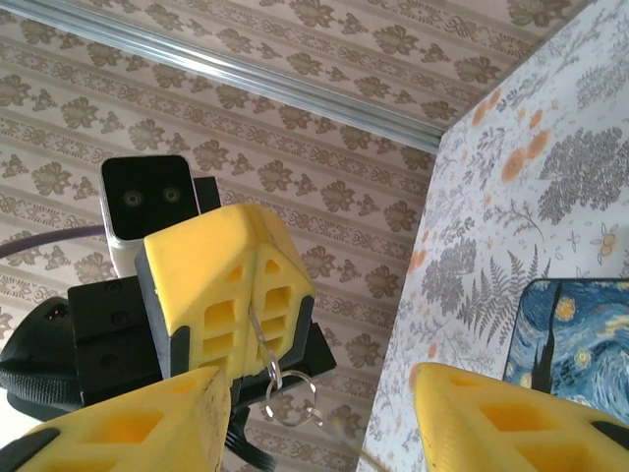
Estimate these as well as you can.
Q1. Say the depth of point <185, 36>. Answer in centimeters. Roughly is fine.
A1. 75

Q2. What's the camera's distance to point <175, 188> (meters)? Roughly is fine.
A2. 0.19

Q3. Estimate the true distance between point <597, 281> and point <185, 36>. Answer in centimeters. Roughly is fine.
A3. 80

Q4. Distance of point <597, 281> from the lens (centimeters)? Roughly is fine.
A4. 18

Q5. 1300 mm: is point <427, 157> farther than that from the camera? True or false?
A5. false

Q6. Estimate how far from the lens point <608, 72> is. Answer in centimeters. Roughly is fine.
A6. 33

